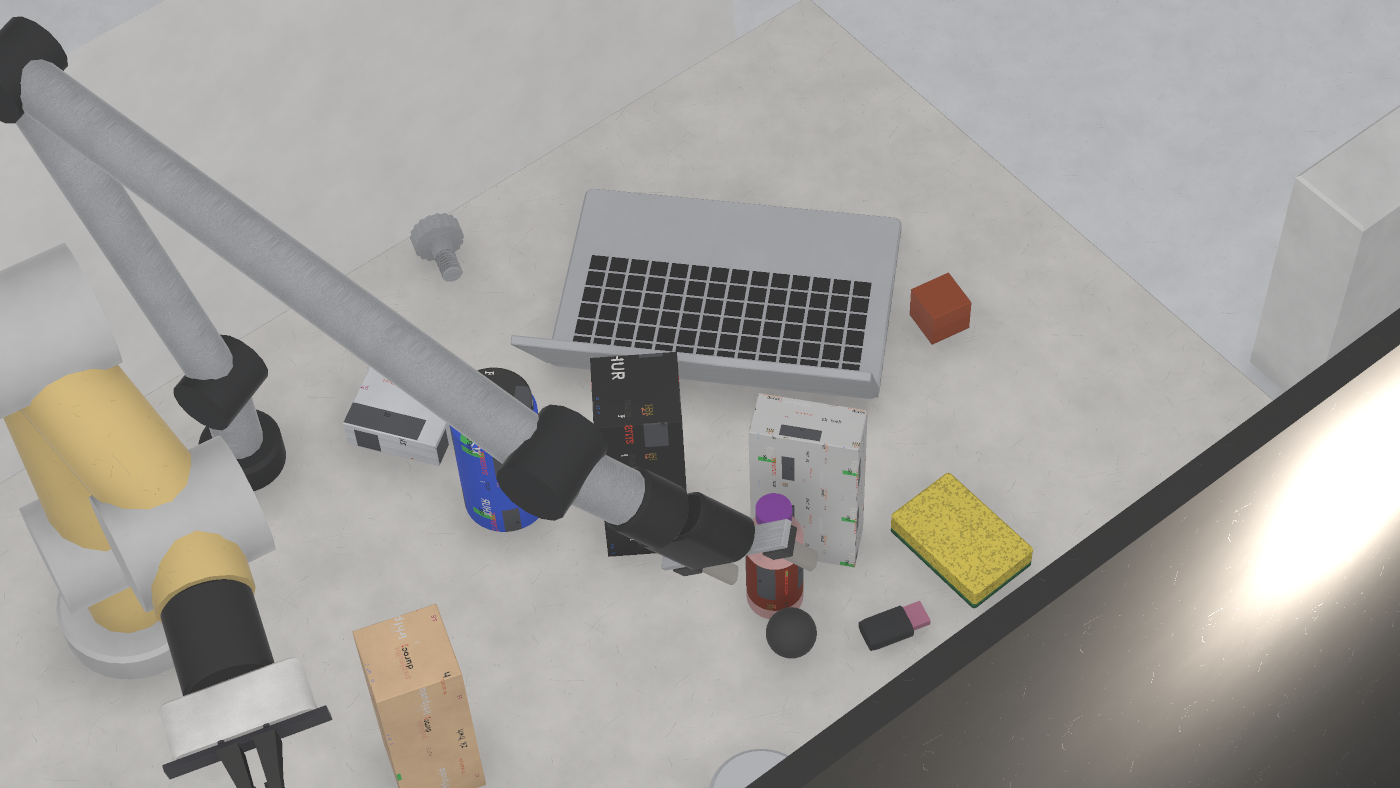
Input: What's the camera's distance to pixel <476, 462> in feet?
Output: Approx. 7.0 ft.
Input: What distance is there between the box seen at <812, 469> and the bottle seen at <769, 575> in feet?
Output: Approx. 0.3 ft.
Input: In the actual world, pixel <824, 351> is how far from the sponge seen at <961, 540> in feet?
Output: Approx. 0.8 ft.
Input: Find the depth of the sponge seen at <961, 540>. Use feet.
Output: Approx. 7.1 ft.
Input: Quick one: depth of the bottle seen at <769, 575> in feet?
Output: Approx. 6.9 ft.
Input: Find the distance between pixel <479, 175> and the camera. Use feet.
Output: Approx. 8.7 ft.
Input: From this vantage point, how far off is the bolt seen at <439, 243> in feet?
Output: Approx. 7.7 ft.
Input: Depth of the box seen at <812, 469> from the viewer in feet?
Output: Approx. 6.8 ft.
